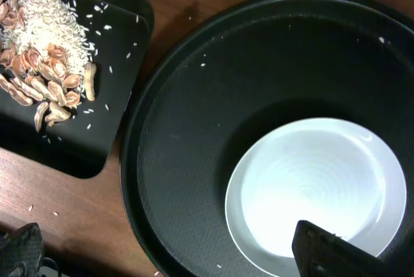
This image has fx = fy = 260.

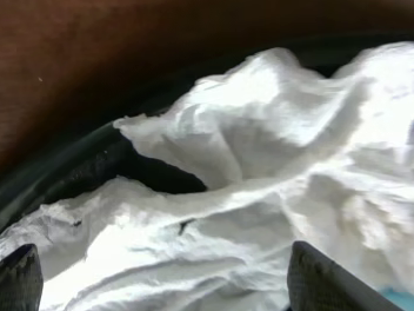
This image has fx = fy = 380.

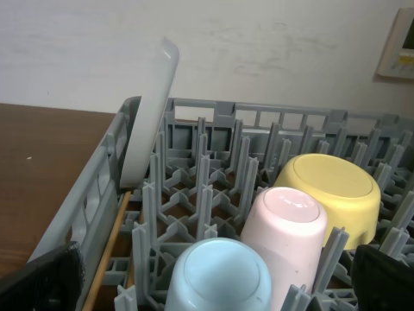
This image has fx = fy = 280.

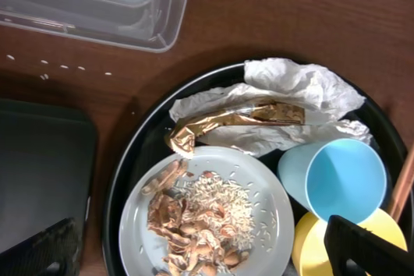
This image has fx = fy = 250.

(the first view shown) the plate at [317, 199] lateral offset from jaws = 169 millimeters to the right
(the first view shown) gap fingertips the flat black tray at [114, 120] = 218 millimeters
